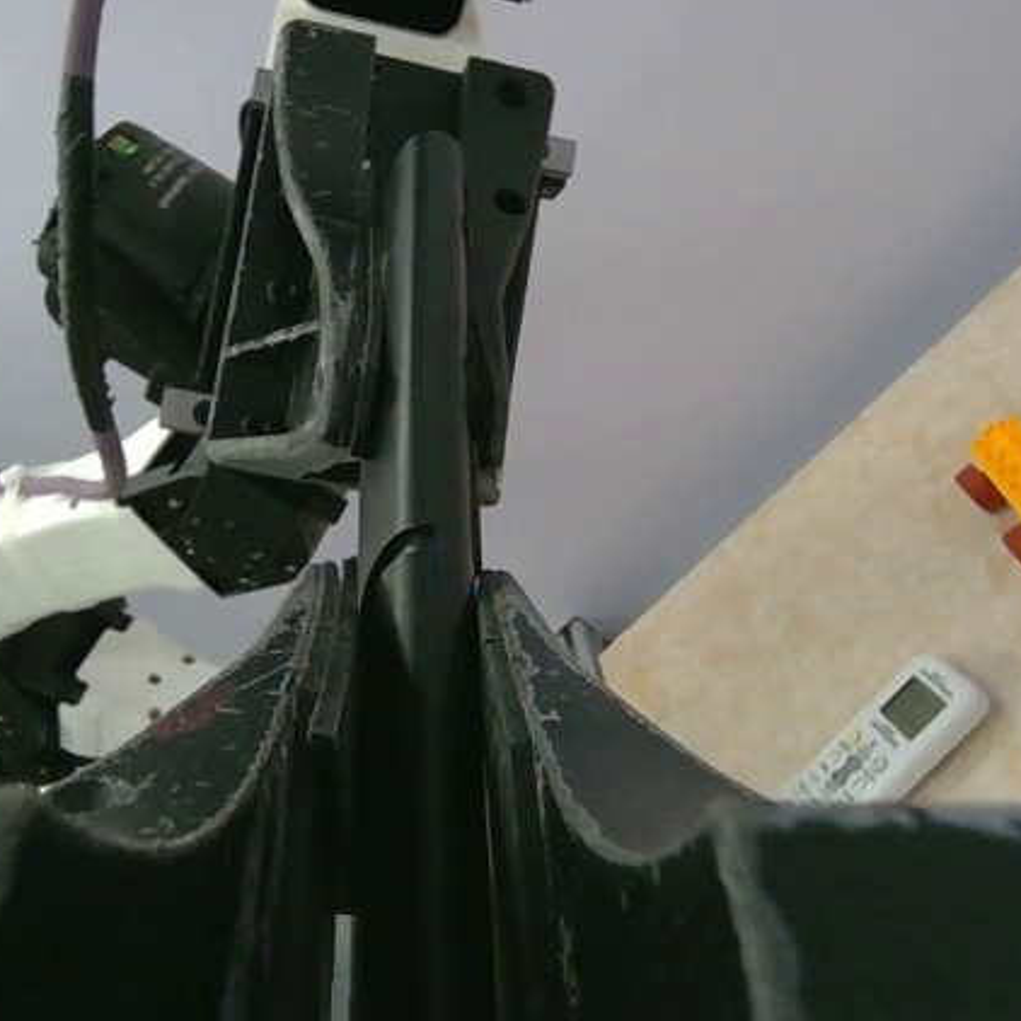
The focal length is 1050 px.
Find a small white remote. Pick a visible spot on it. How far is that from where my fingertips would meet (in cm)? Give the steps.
Where the fingertips would meet: pixel (420, 592), depth ≈ 14.9 cm
Small white remote: pixel (927, 707), depth ≈ 50.1 cm
Ahead = object depth − fingertip depth = 50.1 − 14.9 = 35.2 cm
Right of the fingertips ≈ 23.5 cm
Down from the fingertips ≈ 10.5 cm
Distance = √(ahead² + right² + down²) = √(35.2² + 23.5² + 10.5²) = 43.6 cm
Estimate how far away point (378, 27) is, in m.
0.257
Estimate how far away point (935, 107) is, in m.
0.727
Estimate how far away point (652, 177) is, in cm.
73.8
